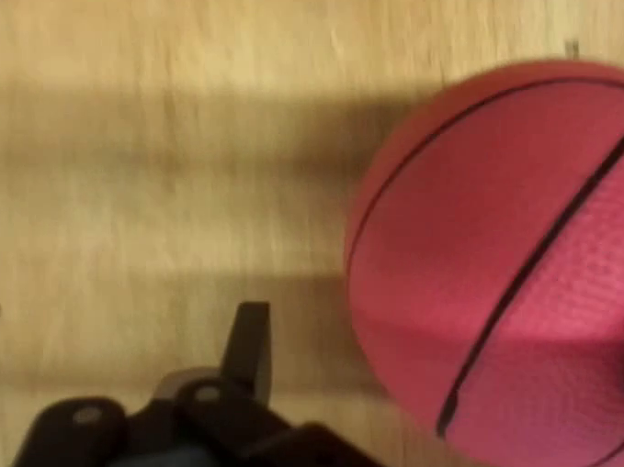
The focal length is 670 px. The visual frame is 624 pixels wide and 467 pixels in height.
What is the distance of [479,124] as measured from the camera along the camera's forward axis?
6.15 inches

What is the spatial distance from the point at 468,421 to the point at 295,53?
0.154 metres

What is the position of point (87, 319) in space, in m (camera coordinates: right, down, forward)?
(-0.085, 0.033, 0.257)

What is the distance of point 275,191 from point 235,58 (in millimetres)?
52

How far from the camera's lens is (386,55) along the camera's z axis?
25.5 centimetres

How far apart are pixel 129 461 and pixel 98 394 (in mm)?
161

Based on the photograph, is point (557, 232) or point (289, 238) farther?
point (289, 238)

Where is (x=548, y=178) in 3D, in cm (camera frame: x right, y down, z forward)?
(5.2, -1.2, 14.8)

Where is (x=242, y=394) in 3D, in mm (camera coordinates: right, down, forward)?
(-12, 28, 116)

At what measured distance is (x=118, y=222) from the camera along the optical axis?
0.256 metres

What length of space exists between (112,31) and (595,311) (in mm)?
196

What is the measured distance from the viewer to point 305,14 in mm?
253

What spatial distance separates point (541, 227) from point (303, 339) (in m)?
0.131

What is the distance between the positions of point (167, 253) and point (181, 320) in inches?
1.03

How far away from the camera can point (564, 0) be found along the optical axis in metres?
0.254

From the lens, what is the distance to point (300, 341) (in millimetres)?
259

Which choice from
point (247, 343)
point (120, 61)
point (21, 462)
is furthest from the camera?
point (120, 61)

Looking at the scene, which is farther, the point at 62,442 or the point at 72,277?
the point at 72,277

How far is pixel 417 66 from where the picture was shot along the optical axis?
0.255 m

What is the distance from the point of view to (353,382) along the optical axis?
0.260 m

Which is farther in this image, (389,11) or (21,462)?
(389,11)

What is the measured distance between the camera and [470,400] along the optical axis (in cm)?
15.6

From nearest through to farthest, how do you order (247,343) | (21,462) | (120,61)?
(21,462) → (247,343) → (120,61)
